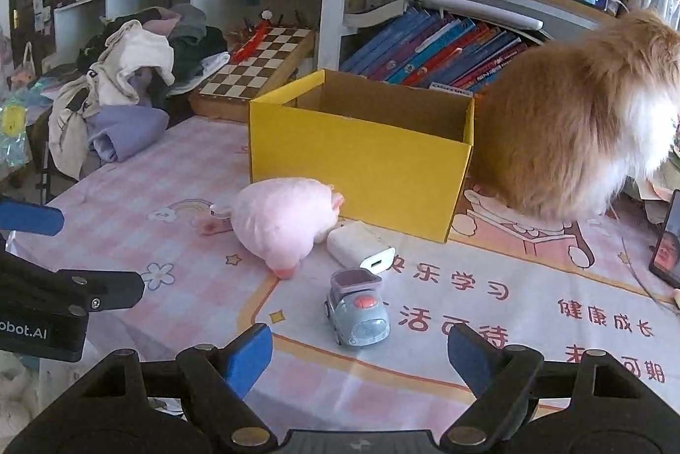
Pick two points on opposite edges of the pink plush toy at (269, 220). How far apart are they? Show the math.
Physical span ≈ 7.8 cm
Edges: (251, 252), (296, 177)
Span in pixels = √((296 − 251)² + (252 − 177)²) = 87 px
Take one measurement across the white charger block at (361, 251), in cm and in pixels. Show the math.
Physical span ≈ 6.2 cm
Edges: (333, 228), (384, 270)
Span in pixels = √((384 − 333)² + (270 − 228)²) = 66 px
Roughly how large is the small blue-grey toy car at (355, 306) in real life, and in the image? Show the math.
Physical span ≈ 6.2 cm
Edges: (349, 268), (363, 346)
Span in pixels = √((363 − 349)² + (346 − 268)²) = 79 px
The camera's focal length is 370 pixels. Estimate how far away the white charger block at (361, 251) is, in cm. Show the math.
Depth = focal length × physical span / span in pixels = 370 × 6.2 / 66 = 34.8 cm
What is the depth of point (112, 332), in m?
0.26
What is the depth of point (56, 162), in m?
0.57
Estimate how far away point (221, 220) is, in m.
0.38
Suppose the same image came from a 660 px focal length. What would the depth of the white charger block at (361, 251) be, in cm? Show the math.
Depth = focal length × physical span / span in pixels = 660 × 6.2 / 66 = 62.0 cm
